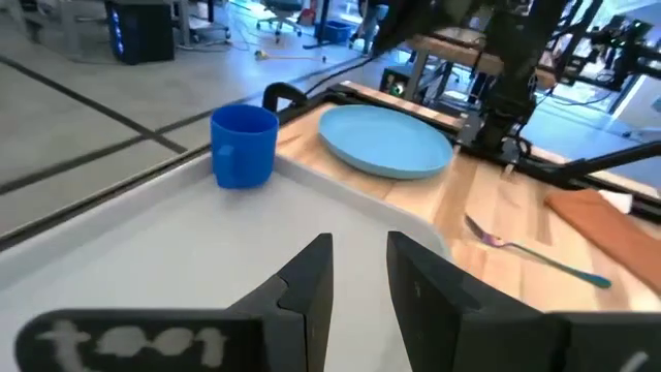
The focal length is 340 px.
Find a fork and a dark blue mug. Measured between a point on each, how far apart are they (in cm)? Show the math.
Fork: at (490, 239), depth ≈ 48.3 cm
Dark blue mug: at (244, 124), depth ≈ 47.7 cm
Offset across the image ≈ 39.1 cm
Depth offset = 48.3 − 47.7 = 0.6 cm
Total distance = √(offset across the image² + depth offset²) = √(39.1² + 0.6²) = 39.1 cm
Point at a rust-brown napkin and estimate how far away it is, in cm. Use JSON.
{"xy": [606, 227], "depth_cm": 56.1}
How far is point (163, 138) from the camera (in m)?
2.250
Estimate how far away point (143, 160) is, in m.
2.006
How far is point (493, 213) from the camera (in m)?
0.545
